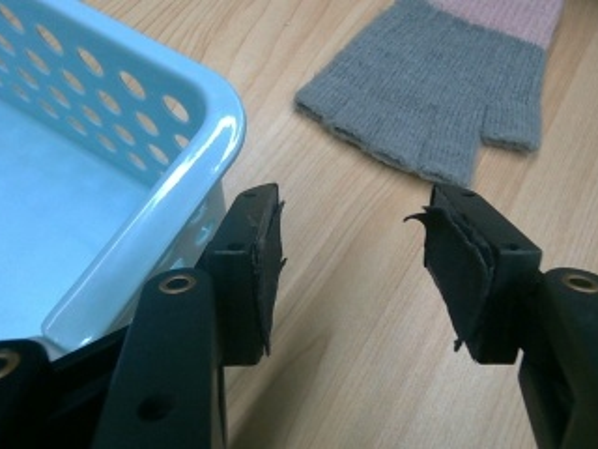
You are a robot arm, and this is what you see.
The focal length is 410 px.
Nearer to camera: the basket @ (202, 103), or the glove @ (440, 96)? the basket
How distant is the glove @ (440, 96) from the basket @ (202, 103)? approximately 149mm
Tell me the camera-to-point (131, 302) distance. approximately 75mm
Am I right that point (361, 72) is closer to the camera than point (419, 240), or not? no
